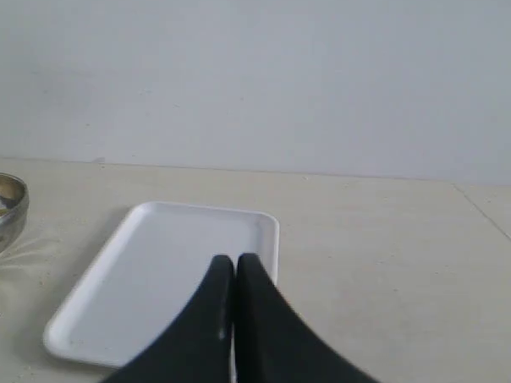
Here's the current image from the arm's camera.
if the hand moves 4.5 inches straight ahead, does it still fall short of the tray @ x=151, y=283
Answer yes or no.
Yes.
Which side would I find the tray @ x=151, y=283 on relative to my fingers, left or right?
Left.
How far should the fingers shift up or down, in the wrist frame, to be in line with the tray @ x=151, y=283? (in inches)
Down 7.5 inches.
